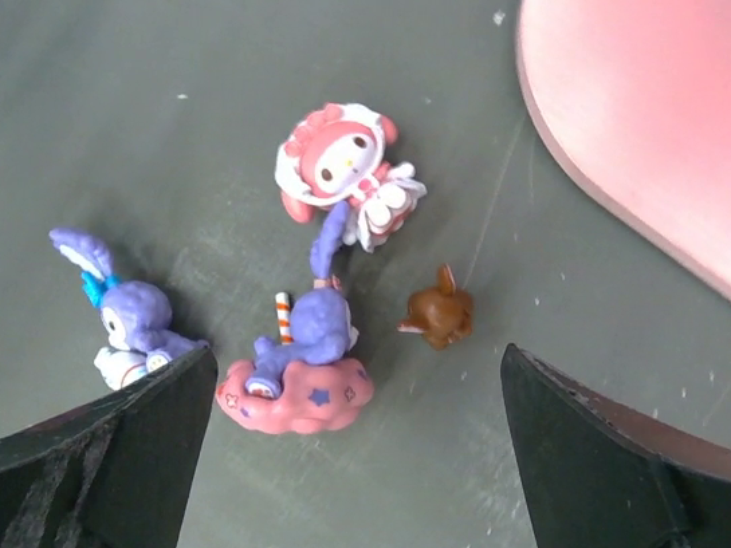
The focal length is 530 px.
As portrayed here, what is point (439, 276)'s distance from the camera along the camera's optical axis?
0.207 meters

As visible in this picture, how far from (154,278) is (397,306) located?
122 millimetres

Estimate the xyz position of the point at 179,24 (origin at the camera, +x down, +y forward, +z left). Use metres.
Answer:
(-0.127, 0.270, 0.095)

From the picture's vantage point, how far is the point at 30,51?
0.278 meters

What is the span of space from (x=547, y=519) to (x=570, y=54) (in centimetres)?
18.6

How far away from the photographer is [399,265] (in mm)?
250

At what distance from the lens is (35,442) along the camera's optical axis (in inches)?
3.22

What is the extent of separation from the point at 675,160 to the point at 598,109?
3.7cm

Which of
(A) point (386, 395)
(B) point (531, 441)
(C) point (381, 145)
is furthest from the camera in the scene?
(A) point (386, 395)

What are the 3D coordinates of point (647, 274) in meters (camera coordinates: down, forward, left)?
(0.000, 0.237, -0.128)

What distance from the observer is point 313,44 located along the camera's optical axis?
261 mm

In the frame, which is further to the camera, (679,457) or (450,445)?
(450,445)

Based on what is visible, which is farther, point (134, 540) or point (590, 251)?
point (590, 251)

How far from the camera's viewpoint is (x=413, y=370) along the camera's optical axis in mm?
246

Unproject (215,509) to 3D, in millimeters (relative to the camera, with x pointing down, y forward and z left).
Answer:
(115, 252, 73)

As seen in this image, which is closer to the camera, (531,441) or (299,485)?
(531,441)

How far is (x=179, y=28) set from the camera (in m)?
0.270

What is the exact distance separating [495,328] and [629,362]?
0.062m

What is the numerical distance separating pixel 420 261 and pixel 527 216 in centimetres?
5.4

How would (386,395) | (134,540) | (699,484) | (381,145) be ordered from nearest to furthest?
(699,484) → (134,540) → (381,145) → (386,395)

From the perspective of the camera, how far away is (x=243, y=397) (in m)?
0.198

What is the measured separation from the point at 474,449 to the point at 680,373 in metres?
0.099

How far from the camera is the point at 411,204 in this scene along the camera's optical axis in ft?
0.776
